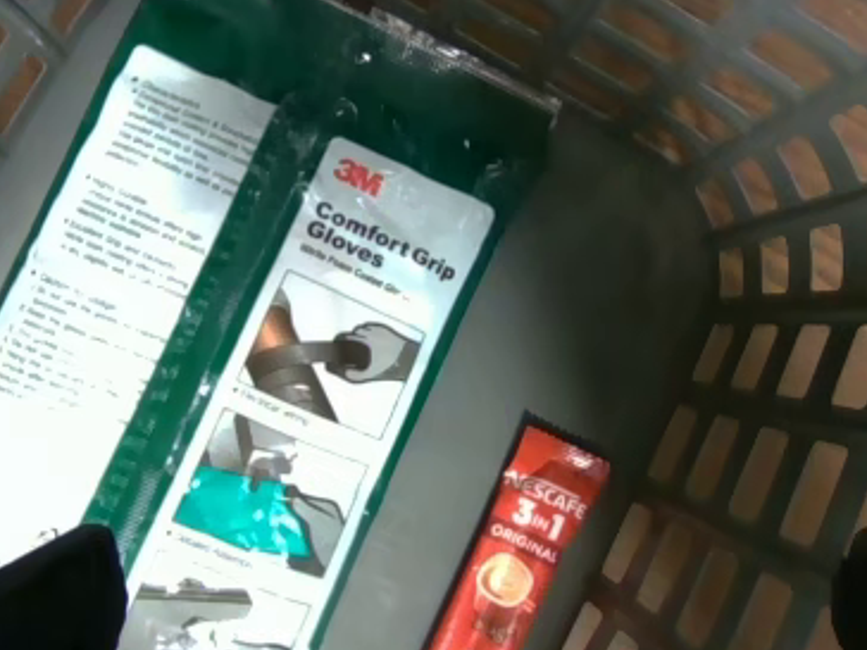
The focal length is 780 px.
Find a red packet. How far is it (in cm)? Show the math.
Pixel: (553, 477)
Endpoints: (462, 570), (538, 603)
Span in the image = √((538 - 462)² + (603 - 570)²) = 83 px
Physical span ≈ 2.9 cm
Distance from the camera = focal length · physical span / span in the image = 780 · 2.9 / 83 = 27.3 cm
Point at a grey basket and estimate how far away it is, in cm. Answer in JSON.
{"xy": [856, 291], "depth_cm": 21.8}
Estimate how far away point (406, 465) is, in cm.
26.9
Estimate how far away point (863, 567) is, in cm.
8.9
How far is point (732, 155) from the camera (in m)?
0.25
